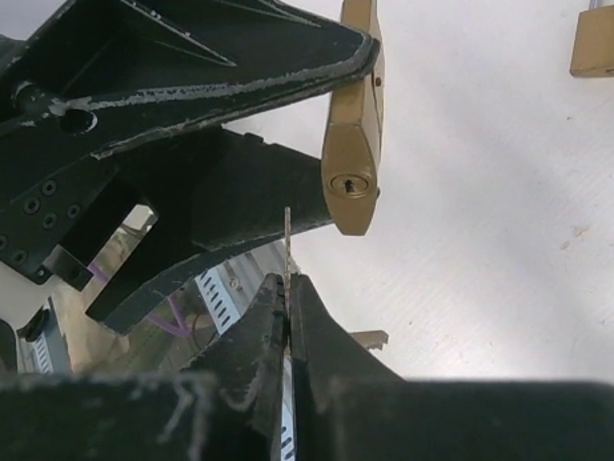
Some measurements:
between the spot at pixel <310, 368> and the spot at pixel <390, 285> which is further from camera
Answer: spot at pixel <390, 285>
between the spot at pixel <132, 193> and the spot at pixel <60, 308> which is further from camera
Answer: spot at pixel <60, 308>
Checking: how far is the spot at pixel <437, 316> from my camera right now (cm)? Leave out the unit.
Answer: 41.2
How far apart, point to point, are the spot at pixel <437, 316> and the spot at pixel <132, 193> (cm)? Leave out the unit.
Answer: 27.9
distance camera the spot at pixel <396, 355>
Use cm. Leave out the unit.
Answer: 42.9
